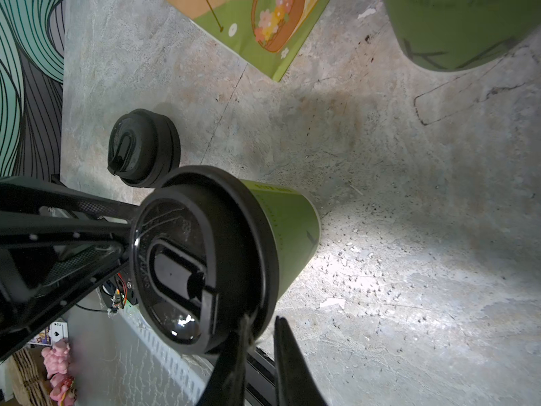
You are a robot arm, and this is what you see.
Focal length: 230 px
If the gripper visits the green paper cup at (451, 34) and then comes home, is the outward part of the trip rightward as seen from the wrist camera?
Yes.
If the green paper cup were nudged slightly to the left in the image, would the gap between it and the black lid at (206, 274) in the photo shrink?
Yes.
